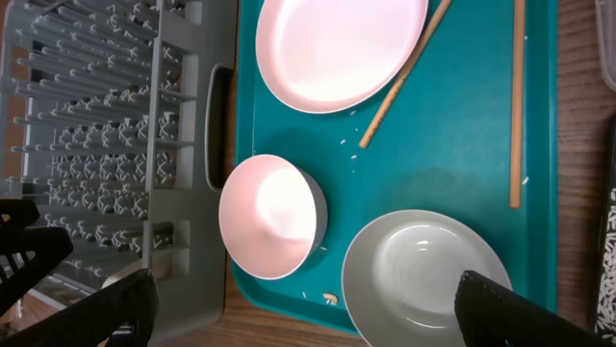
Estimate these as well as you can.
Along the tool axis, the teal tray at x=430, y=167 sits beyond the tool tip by 17.6 centimetres.
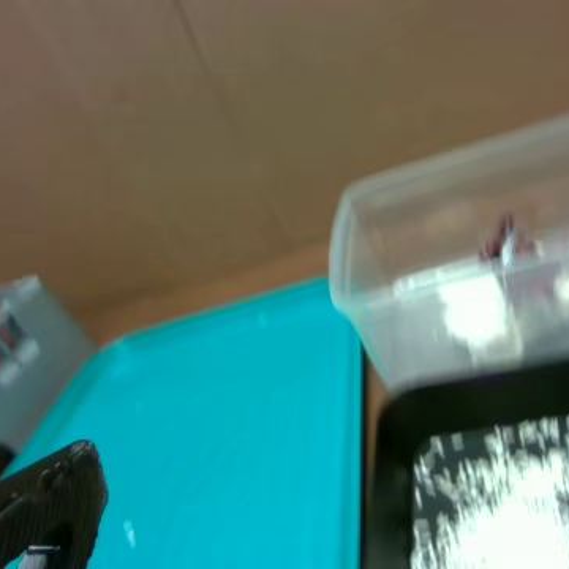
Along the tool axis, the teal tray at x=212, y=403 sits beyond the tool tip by 27.0 centimetres.
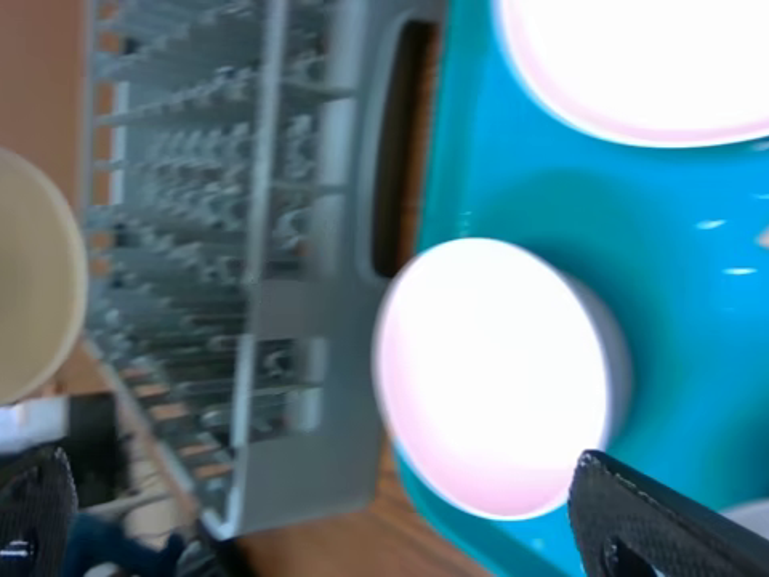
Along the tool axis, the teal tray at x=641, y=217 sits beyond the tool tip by 13.4 centimetres.
